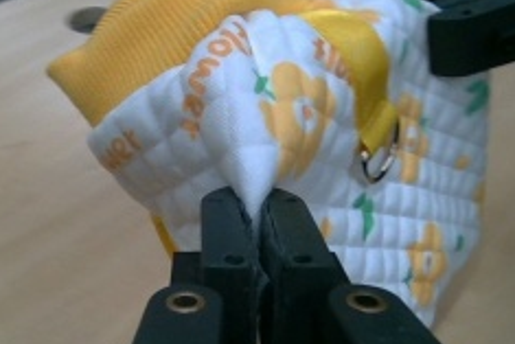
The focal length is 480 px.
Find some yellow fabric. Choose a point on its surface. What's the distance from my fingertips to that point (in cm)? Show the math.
Where the fingertips would meet: at (240, 231), depth ≈ 11.4 cm
Yellow fabric: at (342, 27), depth ≈ 15.2 cm
Forward = object depth - fingertip depth = 15.2 - 11.4 = 3.8 cm
Right of the fingertips ≈ 3.6 cm
Down from the fingertips ≈ -6.3 cm
Distance = √(forward² + right² + down²) = √(3.8² + 3.6² + (-6.3)²) = 8.2 cm
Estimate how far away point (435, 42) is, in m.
0.170
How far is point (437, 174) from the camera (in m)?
0.196
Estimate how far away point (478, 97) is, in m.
0.201
